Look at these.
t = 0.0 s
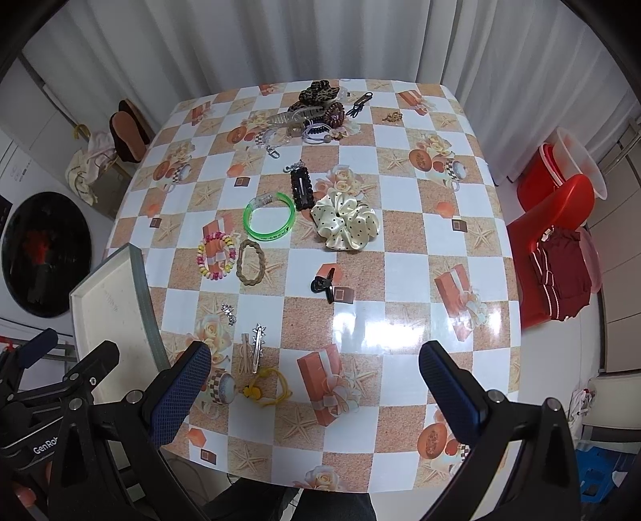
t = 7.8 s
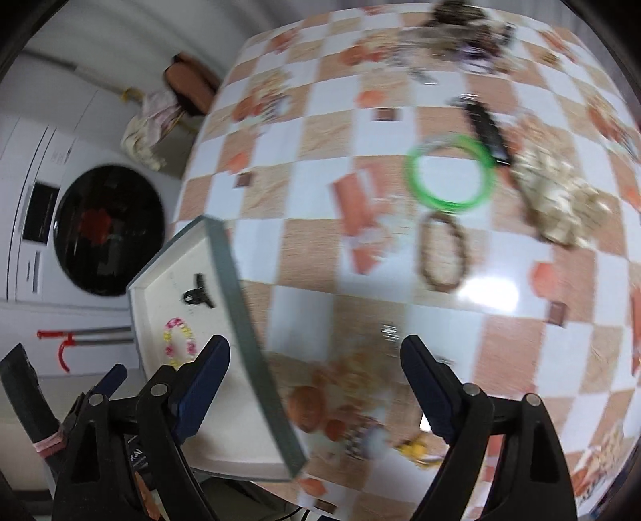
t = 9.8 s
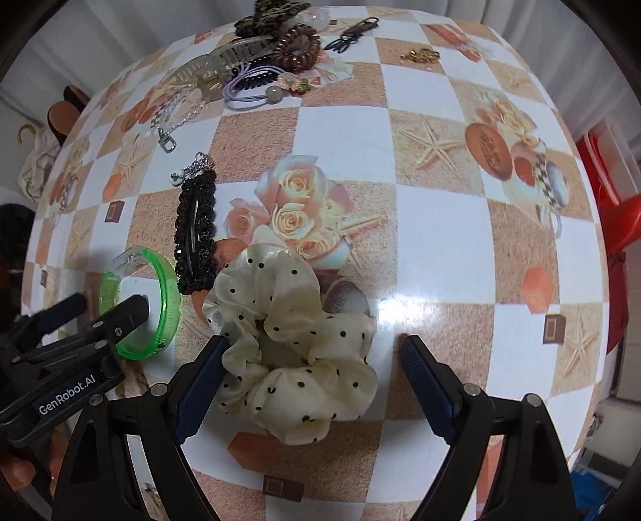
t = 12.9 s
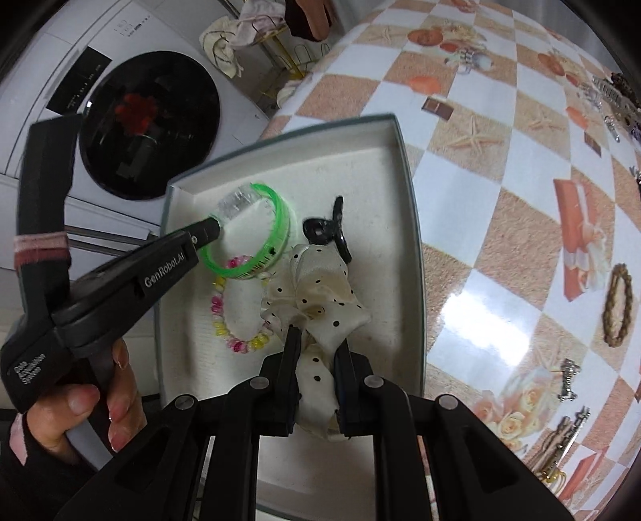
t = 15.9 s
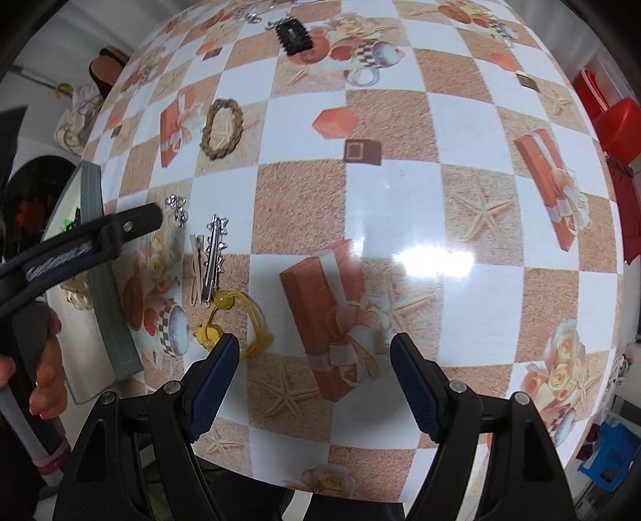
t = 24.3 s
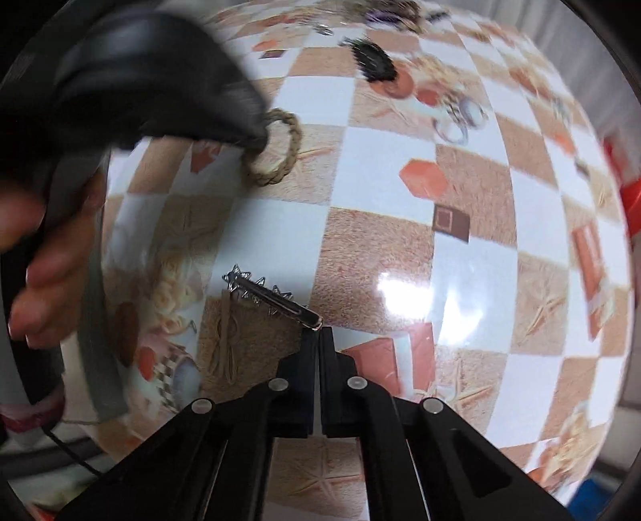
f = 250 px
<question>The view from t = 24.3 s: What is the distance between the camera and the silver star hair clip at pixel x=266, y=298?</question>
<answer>135 millimeters</answer>
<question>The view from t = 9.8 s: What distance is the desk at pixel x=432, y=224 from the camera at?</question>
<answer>125 millimeters</answer>
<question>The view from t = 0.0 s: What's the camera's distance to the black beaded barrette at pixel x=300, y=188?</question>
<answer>352 millimeters</answer>
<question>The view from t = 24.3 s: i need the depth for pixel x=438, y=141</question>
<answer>140 millimeters</answer>
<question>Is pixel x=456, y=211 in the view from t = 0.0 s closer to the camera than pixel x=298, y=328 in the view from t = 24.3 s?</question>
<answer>No</answer>
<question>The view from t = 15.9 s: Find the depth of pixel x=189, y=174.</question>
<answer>182 millimeters</answer>
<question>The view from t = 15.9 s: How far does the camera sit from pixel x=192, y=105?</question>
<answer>189 millimeters</answer>
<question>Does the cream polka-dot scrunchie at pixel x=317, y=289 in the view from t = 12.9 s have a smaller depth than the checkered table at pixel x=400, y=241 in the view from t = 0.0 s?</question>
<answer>Yes</answer>
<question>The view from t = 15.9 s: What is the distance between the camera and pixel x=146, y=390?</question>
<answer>191 millimeters</answer>
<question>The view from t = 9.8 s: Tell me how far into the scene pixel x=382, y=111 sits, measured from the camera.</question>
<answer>141 millimeters</answer>
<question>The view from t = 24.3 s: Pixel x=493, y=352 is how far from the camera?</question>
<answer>113 millimeters</answer>
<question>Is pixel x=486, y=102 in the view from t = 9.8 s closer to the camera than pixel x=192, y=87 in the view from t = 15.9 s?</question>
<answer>Yes</answer>
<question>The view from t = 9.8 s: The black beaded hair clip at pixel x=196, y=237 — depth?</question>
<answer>130 millimeters</answer>
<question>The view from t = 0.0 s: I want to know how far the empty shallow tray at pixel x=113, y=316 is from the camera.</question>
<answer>321 millimeters</answer>
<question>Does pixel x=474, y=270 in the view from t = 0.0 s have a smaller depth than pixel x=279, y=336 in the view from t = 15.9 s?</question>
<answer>No</answer>
